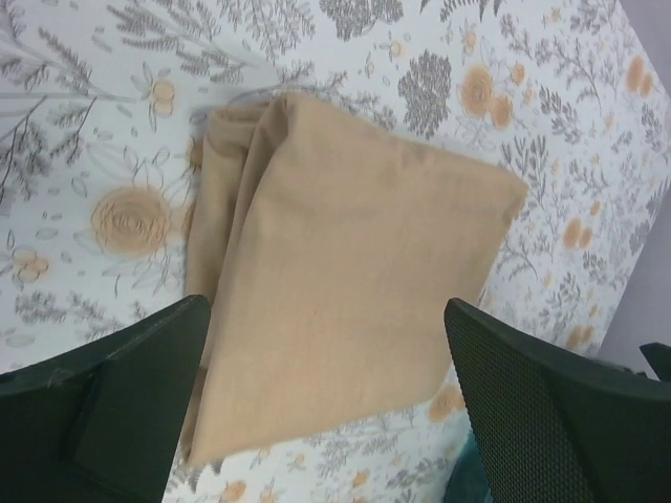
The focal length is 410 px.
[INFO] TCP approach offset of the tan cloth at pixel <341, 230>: 3.9 in.
